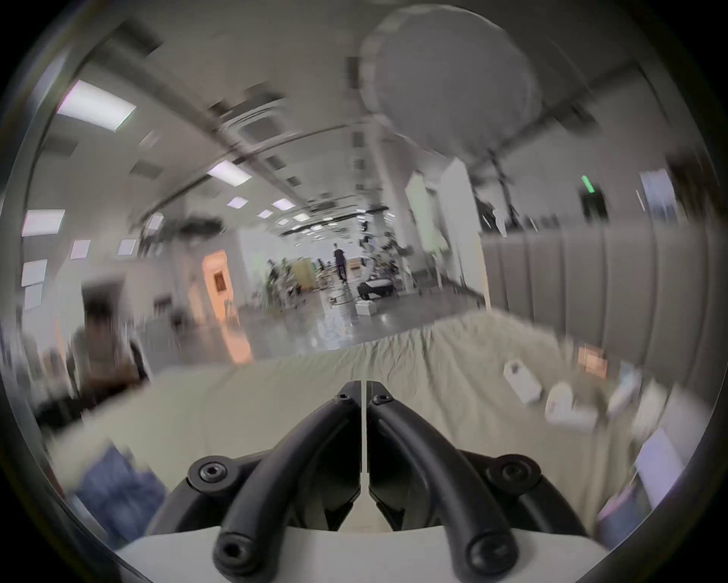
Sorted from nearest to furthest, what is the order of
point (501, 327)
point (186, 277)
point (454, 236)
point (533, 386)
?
point (533, 386), point (501, 327), point (454, 236), point (186, 277)

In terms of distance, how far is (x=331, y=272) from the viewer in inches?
268.12

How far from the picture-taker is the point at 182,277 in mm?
5452

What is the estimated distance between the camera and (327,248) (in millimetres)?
7024

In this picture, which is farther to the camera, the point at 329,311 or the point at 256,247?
the point at 256,247

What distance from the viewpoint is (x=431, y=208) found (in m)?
3.768

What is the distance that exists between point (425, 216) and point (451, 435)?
3.885m

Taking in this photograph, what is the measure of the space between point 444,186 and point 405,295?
80.95 inches

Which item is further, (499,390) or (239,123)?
(239,123)

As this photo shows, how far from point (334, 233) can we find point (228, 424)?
6884mm

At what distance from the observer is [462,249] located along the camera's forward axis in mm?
2982

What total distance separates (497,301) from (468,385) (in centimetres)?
53.1

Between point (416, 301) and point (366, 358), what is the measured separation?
2.783 metres

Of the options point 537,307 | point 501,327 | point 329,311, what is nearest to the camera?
point 537,307

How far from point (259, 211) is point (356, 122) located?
4.423 meters

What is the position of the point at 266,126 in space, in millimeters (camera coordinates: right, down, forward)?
(-1472, -2482, 2389)

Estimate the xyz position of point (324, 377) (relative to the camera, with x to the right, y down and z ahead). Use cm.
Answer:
(-13.9, 29.8, 71.0)

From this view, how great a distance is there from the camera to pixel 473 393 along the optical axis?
465 millimetres

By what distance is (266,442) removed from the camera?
39.7 cm

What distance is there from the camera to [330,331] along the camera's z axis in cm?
287.4

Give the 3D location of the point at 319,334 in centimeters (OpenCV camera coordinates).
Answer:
(-60.9, 56.8, 282.1)

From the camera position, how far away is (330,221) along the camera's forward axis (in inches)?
271.46

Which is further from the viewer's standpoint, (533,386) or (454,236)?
(454,236)
